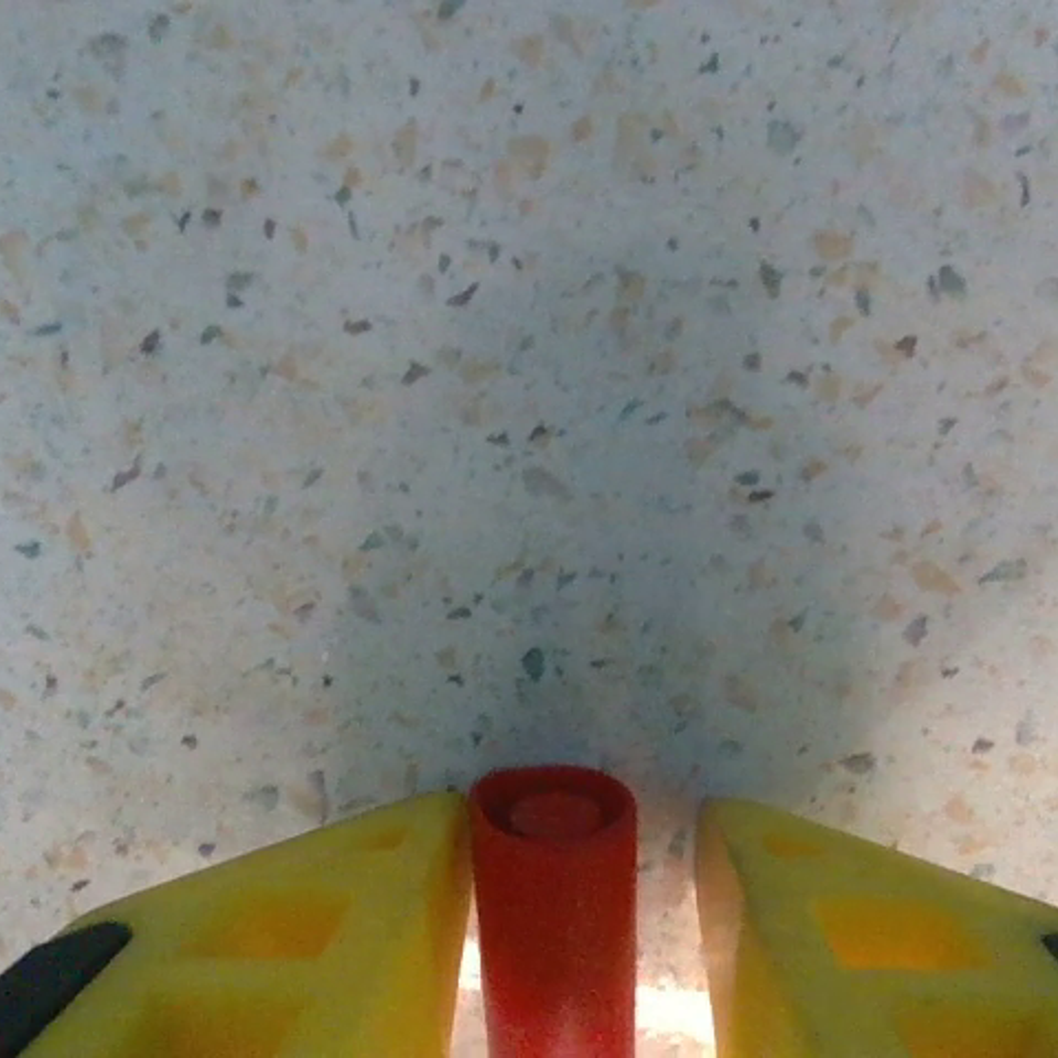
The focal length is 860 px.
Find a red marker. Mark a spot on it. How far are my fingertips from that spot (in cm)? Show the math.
Where the fingertips would meet: at (580, 843), depth ≈ 9.3 cm
Red marker: at (552, 827), depth ≈ 8.6 cm
Forward = object depth - fingertip depth = 8.6 - 9.3 = -0.7 cm
Right of the fingertips ≈ -0.3 cm
Down from the fingertips ≈ -0.4 cm
Straight-line distance = √(forward² + right² + down²) = √((-0.7)² + (-0.3)² + (-0.4)²) = 0.9 cm
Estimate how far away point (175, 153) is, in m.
0.082
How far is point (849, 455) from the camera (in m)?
0.085
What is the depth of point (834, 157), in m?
0.080
